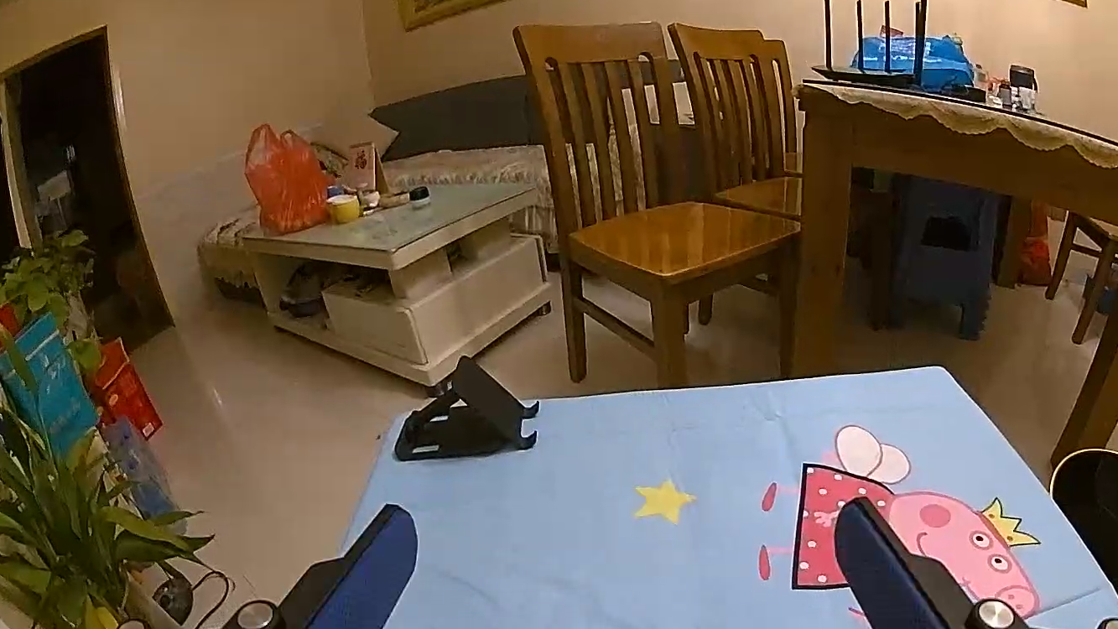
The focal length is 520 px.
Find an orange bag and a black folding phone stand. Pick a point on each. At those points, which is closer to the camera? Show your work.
Orange bag: at (284, 180), depth: about 147.0 cm
Black folding phone stand: at (465, 419), depth: about 50.8 cm
Comparison: 50.8 < 147.0
Closer: black folding phone stand
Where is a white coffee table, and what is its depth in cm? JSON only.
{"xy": [402, 256], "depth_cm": 118.3}
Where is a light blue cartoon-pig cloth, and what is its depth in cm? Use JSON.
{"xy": [620, 591], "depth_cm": 34.0}
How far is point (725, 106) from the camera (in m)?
1.331
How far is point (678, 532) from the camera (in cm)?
38.1
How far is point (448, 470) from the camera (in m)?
0.460
